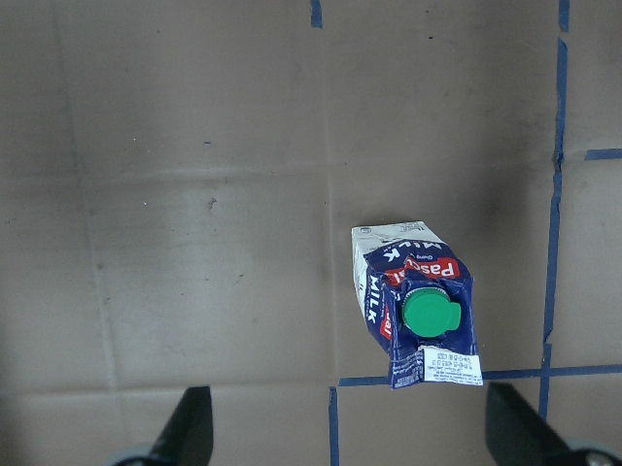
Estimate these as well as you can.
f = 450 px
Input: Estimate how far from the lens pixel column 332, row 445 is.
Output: 51 cm
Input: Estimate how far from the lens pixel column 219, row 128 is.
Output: 44 cm
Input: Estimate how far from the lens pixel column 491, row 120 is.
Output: 44 cm
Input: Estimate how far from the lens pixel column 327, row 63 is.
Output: 43 cm
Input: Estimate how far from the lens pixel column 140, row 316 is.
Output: 48 cm
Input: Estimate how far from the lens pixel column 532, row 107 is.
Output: 43 cm
